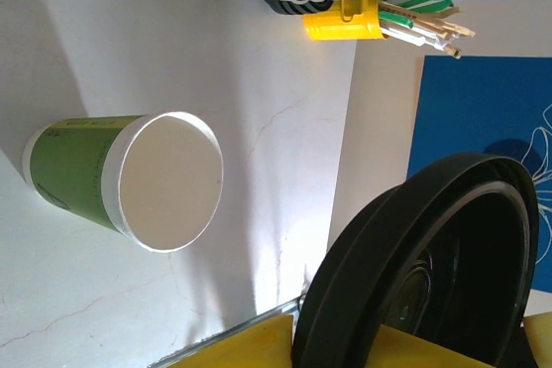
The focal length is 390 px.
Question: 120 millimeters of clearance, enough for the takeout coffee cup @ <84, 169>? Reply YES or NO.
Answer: YES.

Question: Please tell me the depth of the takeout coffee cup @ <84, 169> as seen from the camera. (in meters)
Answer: The depth is 0.217 meters.

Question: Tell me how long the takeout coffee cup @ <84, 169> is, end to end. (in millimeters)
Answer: Roughly 129 millimeters.

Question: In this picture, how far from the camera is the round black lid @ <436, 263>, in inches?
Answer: Close to 6.1 inches.

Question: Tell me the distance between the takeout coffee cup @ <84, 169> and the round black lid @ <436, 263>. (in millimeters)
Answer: ~193 millimeters

